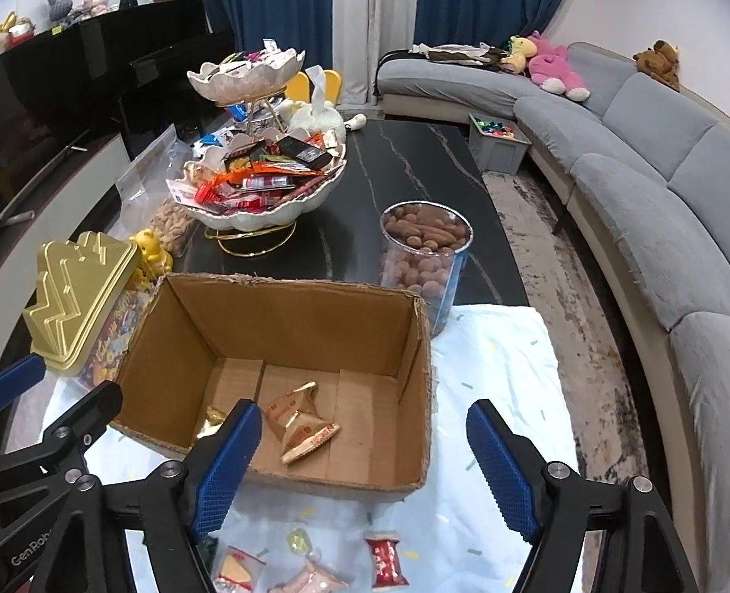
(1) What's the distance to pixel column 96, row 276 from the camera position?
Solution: 30.5 centimetres.
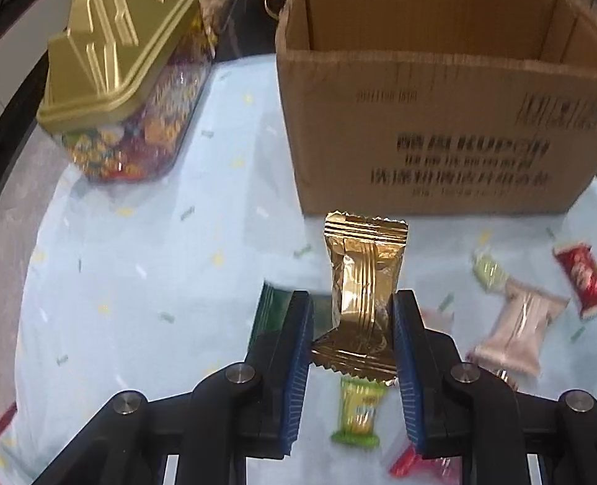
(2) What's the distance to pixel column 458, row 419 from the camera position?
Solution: 6.9 centimetres.
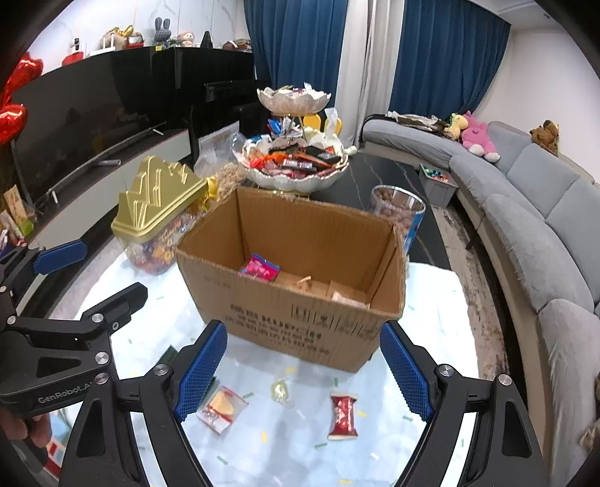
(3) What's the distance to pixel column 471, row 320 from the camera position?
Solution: 79.3 centimetres.
